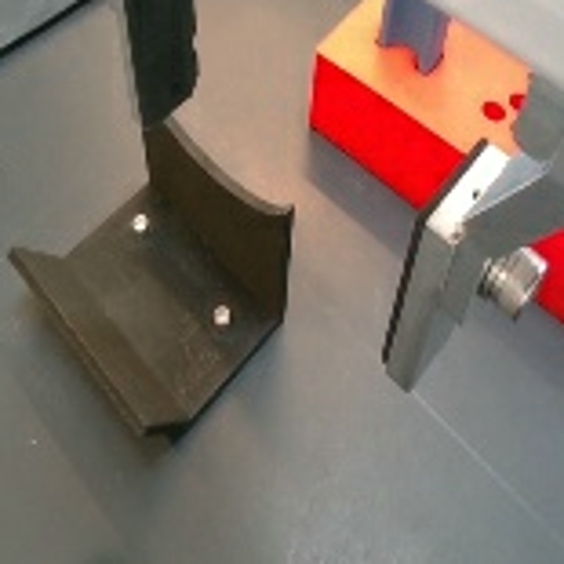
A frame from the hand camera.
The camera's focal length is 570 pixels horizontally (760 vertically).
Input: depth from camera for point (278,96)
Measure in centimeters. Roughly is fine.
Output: about 44 cm
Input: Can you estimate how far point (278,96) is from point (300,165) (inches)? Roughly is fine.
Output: about 2 in
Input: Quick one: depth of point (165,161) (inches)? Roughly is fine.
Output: about 14 in
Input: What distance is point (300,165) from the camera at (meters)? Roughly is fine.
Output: about 0.41 m
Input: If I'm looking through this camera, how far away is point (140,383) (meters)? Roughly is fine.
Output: about 0.30 m
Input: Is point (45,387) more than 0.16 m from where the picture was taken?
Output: yes
